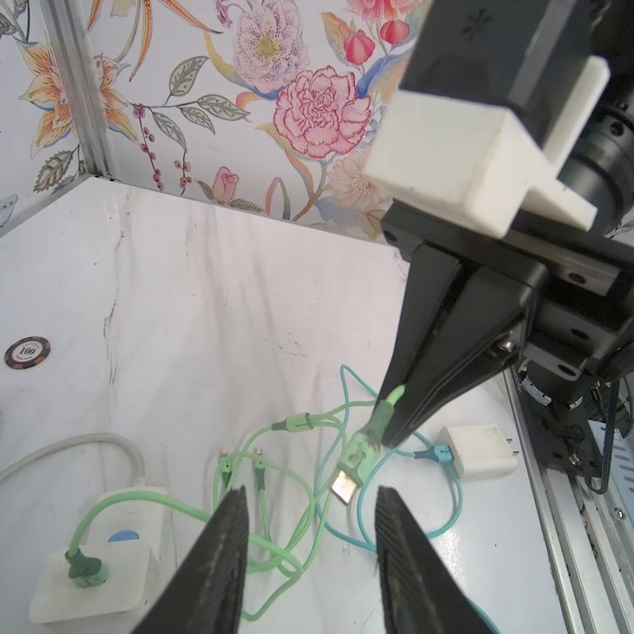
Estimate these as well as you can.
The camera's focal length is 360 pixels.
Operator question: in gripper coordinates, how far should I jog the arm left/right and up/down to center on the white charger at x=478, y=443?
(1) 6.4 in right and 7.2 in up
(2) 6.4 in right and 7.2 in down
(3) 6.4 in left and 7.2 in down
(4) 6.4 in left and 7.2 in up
(2)
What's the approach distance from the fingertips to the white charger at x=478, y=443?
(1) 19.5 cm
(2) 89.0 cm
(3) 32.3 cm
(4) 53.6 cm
(1)
